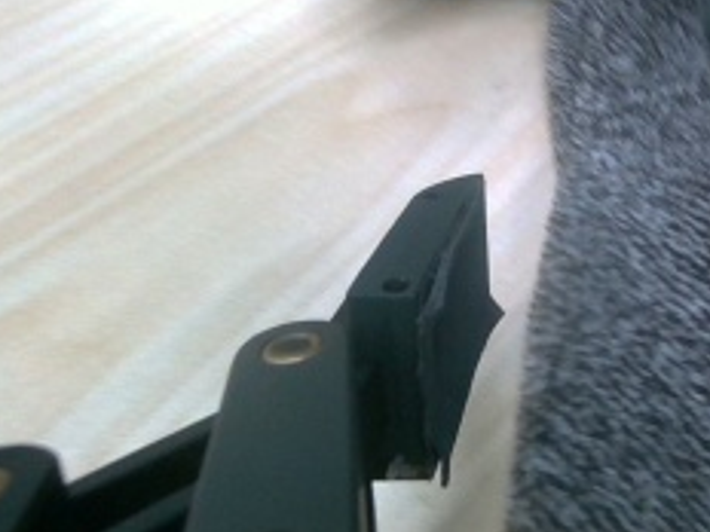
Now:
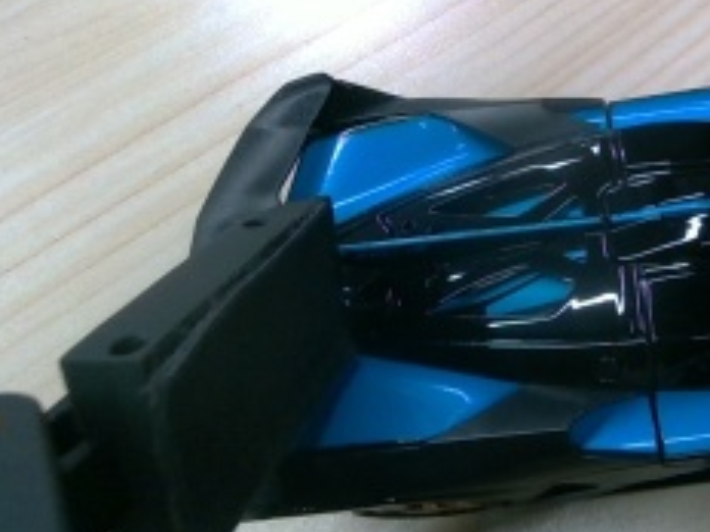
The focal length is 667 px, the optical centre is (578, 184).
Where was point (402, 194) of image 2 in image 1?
out of view
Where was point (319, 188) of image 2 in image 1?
out of view
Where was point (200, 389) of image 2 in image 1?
on the gripper
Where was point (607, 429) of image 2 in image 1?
out of view
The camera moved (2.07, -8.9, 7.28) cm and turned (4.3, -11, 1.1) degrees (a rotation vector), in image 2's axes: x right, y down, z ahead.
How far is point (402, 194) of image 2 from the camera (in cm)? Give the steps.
In image 1: out of view, so can't triangulate
Depth ≈ 9.4 cm
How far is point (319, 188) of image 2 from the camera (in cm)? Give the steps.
In image 1: out of view, so can't triangulate
Depth ≈ 9.3 cm
